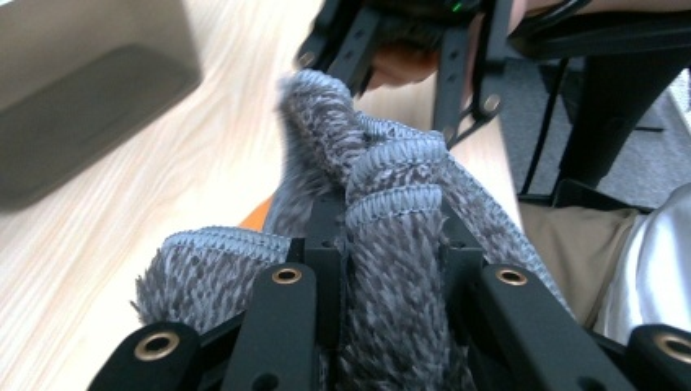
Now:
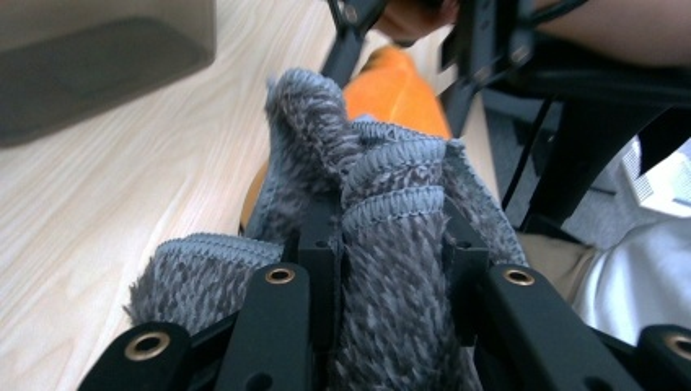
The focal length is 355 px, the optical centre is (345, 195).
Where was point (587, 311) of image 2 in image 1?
[627, 292]
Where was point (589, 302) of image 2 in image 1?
[629, 279]
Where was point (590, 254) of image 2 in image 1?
[629, 223]
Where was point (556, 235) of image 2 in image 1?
[589, 203]
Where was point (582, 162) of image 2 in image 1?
[614, 118]
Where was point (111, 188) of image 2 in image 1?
[117, 237]
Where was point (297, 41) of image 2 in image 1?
[284, 41]
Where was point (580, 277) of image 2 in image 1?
[619, 251]
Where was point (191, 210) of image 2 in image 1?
hidden
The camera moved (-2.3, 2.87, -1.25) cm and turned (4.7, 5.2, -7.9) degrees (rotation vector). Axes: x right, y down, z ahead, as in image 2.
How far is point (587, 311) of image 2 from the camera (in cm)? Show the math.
Same point in image 1: (627, 292)
Lens distortion: small
Without the rotation = (627, 292) rotated by (-4.7, -5.2, 7.9) degrees = (568, 352)
Disparity in y = 352 - 311 = 41 px
Pixels from centre = 352 - 195 = 157 px
Depth = (focal length × move down - pixels from centre × move ahead) / disparity = (355 × 2.87 - 157 × (-1.25)) / 41 = (1018.85 - (-196.25)) / 41 = 1215.1 / 41 = 29.6 cm
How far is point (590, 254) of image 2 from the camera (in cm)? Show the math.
Same point in image 1: (629, 223)
Lens distortion: small
Without the rotation = (629, 223) rotated by (-4.7, -5.2, 7.9) degrees = (575, 285)
Disparity in y = 285 - 254 = 31 px
Pixels from centre = 285 - 195 = 90 px
Depth = (focal length × move down - pixels from centre × move ahead) / disparity = (355 × 2.87 - 90 × (-1.25)) / 31 = (1018.85 - (-112.5)) / 31 = 1131.35 / 31 = 36.5 cm
